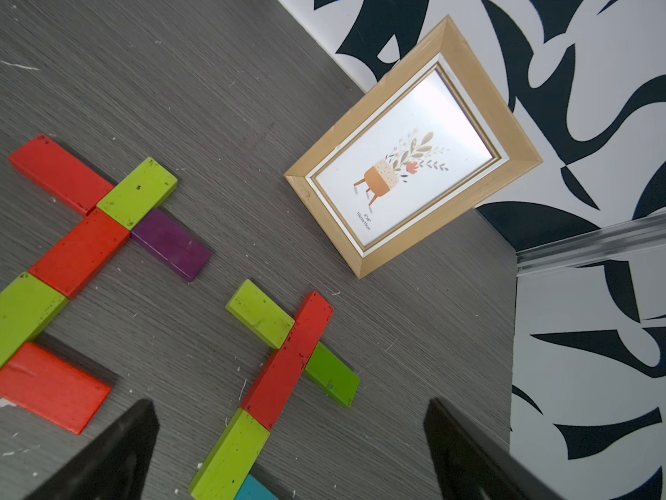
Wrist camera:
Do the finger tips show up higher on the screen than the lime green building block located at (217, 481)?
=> yes
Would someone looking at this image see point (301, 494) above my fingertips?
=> no
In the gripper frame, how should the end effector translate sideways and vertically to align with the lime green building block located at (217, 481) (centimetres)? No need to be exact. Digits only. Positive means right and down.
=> -6, 14
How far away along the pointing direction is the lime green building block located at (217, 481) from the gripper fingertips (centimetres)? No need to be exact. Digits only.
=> 5
